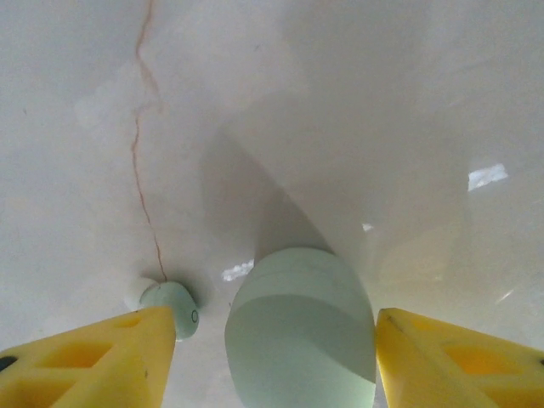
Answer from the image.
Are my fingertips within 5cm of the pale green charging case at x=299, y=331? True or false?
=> True
